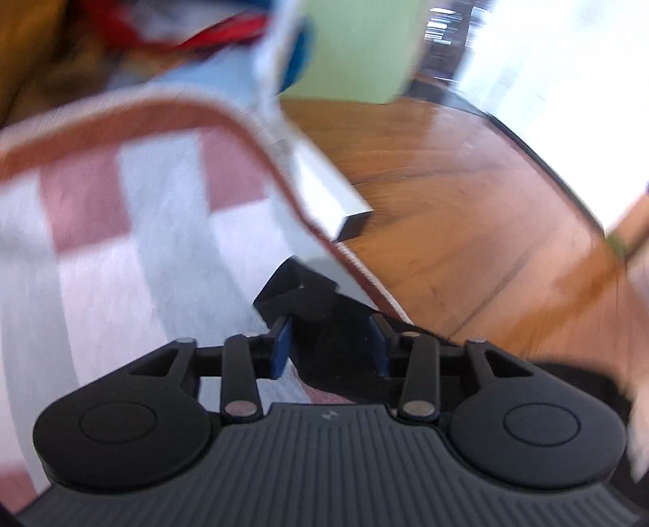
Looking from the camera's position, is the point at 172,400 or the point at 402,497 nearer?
the point at 402,497

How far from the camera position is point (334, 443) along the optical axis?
5.2 centimetres

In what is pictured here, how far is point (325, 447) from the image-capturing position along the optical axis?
5.1 centimetres

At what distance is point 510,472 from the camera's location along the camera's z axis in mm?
38

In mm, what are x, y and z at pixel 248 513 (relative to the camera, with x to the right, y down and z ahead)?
(-13, 40, 34)

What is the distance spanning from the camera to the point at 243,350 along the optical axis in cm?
9.2

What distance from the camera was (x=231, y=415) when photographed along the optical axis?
0.195 ft

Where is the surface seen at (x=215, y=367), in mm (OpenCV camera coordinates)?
(-37, 35, 89)

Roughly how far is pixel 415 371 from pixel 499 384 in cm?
2.5

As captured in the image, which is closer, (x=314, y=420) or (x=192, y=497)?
(x=192, y=497)

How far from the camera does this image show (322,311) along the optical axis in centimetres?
14.5

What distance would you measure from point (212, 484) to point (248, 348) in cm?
5.6

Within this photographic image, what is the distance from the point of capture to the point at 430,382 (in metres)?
0.074

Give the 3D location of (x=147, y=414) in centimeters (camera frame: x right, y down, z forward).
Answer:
(-4.1, 3.5, 5.2)

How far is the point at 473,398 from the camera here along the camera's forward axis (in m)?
0.062

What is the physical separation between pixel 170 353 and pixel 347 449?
0.066m

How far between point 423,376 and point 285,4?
30.9 cm

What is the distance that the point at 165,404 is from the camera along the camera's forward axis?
0.057 m

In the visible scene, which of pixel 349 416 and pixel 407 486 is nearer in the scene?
pixel 407 486

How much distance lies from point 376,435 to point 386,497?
0.66 inches

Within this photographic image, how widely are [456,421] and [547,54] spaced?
149.7 cm
